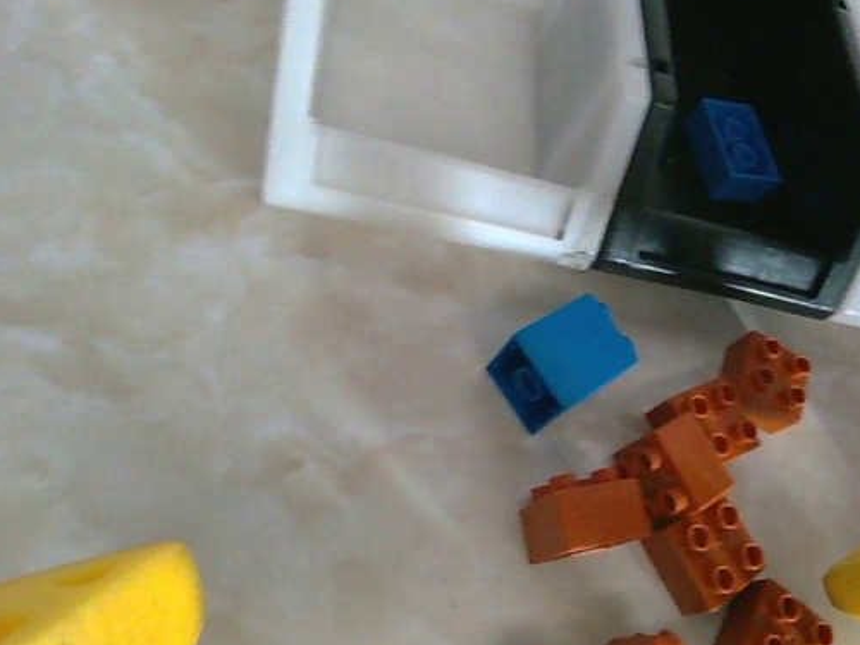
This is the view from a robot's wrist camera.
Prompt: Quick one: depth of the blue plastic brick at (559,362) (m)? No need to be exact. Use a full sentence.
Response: The camera is separated from the blue plastic brick at (559,362) by 0.23 m.

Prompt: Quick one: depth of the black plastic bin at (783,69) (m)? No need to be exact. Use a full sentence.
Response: The camera is separated from the black plastic bin at (783,69) by 0.35 m.

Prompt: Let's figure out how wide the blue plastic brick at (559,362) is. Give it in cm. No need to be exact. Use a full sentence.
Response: In reality, the blue plastic brick at (559,362) is 3 cm wide.

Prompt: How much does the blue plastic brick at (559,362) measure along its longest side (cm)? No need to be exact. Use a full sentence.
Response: End to end, the blue plastic brick at (559,362) spans about 5 cm.

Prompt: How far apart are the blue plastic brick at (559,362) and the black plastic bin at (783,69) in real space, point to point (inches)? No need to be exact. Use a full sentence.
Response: The 3D distance between the blue plastic brick at (559,362) and the black plastic bin at (783,69) comes to 9 in.

